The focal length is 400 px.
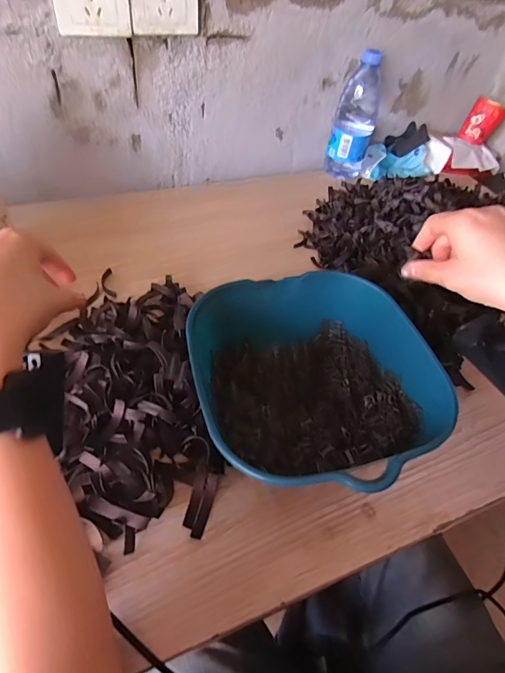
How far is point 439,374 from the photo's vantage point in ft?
1.16

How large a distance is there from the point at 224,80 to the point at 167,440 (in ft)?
1.76

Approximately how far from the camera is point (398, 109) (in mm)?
770

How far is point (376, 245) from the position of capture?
1.755 ft

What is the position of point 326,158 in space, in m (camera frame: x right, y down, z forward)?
(0.137, -0.331, 0.756)

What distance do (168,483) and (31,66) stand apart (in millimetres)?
534

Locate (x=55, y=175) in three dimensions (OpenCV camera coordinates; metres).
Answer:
(-0.300, -0.246, 0.617)

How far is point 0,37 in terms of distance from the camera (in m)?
0.48

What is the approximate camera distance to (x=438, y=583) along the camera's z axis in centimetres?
47.4

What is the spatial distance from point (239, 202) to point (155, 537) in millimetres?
552

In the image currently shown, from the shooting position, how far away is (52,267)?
12.15 inches

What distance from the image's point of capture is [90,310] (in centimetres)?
47.3

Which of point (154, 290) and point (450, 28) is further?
point (450, 28)

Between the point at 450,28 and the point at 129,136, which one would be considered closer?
the point at 129,136

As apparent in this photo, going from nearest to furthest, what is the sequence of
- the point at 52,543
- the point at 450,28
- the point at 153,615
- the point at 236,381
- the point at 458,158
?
the point at 52,543
the point at 153,615
the point at 236,381
the point at 450,28
the point at 458,158

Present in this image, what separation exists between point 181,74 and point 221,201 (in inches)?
7.75

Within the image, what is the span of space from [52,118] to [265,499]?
0.56 metres

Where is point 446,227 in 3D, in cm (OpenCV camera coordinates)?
(14.8, -8.3, 30.8)

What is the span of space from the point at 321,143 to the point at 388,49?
6.88 inches

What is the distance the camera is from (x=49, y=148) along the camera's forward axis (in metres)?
0.58

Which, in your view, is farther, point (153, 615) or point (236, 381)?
point (236, 381)

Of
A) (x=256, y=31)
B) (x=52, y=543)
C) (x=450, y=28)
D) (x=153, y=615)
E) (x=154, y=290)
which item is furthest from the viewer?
(x=450, y=28)

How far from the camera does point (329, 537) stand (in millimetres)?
337
